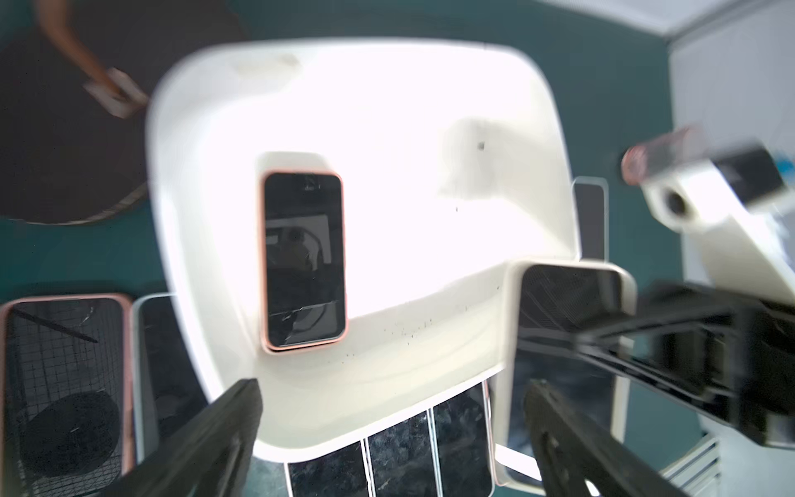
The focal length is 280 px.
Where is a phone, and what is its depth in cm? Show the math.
Position in the image: (302, 242)
Endpoints: (302, 172), (305, 346)
Size in the image = √((305 − 302)² + (346 − 172)²) = 174 px
Real size ≈ 14.7 cm
Depth = focal length × real size / size in the image = 280 × 14.7 / 174 = 23.7 cm
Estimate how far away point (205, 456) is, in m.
0.068
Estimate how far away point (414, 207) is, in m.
0.314
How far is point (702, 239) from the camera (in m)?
0.161
